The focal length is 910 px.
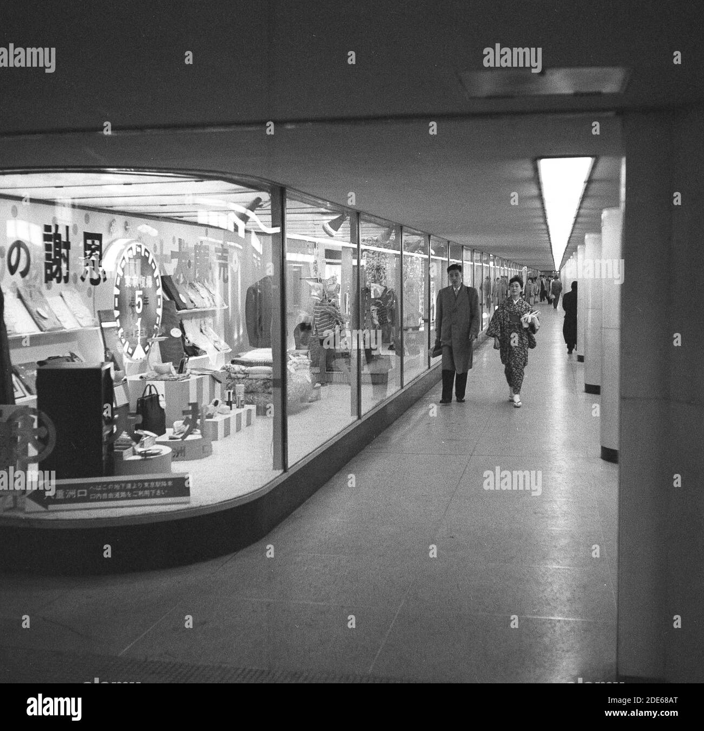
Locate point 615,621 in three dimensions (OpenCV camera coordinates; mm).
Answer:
(1456, 1413, 5012)

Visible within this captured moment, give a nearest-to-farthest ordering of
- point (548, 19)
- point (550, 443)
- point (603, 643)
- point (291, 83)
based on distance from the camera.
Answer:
point (548, 19)
point (291, 83)
point (603, 643)
point (550, 443)

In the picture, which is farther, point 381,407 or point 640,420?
point 381,407

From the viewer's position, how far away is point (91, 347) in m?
6.53

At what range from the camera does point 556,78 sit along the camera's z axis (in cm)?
344

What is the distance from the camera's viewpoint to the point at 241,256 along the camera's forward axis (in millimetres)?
7219

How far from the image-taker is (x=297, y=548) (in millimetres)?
6317

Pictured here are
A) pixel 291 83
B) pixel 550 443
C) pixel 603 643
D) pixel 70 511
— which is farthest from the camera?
pixel 550 443

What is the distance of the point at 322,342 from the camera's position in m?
9.46

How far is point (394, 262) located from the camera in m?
12.7

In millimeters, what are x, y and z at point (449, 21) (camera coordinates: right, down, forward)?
(326, -1153, 3044)

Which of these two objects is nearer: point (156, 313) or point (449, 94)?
point (449, 94)

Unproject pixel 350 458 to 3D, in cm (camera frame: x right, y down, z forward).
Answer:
(-1, 96, 937)

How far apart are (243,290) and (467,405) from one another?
673 centimetres

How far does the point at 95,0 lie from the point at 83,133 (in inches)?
65.8

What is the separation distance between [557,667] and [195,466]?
333 cm

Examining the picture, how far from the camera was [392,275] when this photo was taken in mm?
12648

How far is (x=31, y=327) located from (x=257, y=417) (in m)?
1.91

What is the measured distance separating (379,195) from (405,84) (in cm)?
459

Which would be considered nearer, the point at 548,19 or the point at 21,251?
the point at 548,19

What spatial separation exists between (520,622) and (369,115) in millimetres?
2787

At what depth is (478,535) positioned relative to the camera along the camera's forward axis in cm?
661

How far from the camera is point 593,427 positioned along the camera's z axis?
36.8 feet
